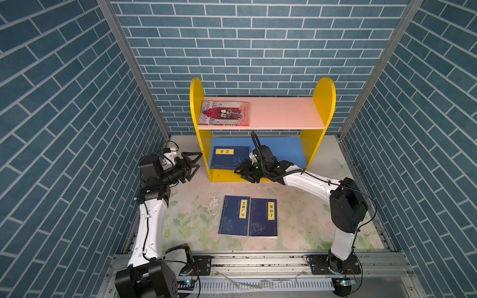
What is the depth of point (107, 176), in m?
0.745
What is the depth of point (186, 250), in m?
0.677
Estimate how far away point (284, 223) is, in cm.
87.2
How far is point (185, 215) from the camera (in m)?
0.895
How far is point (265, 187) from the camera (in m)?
0.998
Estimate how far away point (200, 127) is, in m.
0.701
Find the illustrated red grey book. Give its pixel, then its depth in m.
(225, 113), 0.741 m
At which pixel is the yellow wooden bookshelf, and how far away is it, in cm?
(224, 126), 70.1 cm
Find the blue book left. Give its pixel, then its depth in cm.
(234, 215), 87.2 cm
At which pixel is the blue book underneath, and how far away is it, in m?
(263, 223), 0.856 m
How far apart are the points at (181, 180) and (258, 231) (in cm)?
41.4
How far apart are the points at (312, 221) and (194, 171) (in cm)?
59.6
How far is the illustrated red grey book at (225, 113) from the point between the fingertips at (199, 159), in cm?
21.8
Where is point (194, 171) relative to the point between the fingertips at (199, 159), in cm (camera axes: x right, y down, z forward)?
-2.0, 5.0, 0.2
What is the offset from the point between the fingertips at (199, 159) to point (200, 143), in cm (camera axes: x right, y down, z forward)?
0.2, -6.5, 1.2
